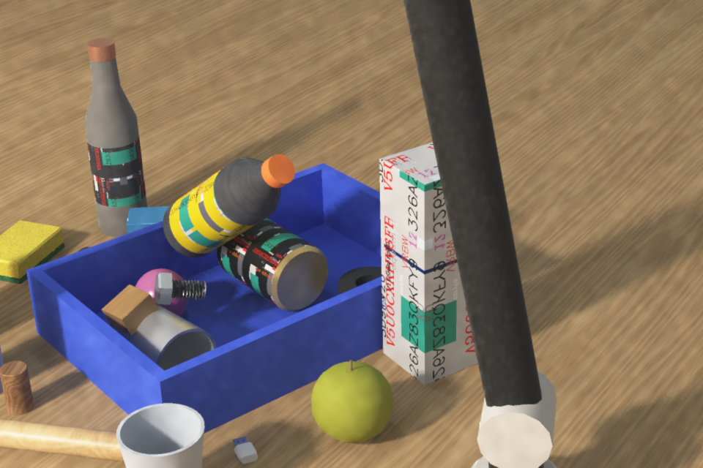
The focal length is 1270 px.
Prompt: is the cylinder near (17, 387) nearer to camera compared to the sponge near (27, 248)
Return a boolean.
Response: True

Prompt: What's the distance from my viewpoint to the bottle near (112, 142)? (in meters) Digits only.
Response: 1.4

Prompt: How far are the cylinder near (17, 387) and the bottle near (112, 142) from each other? (in meters) Digits only.
Response: 0.4

Prompt: I need to know which is nearer the camera, the point at (604, 315) or the point at (687, 81).
Response: point at (604, 315)

Prompt: camera to the point at (124, 345) distance pls
(in meters) Digits only.
Response: 1.2

Prompt: i need the depth for the point at (193, 334)
(in meters) Digits only.
Response: 1.2

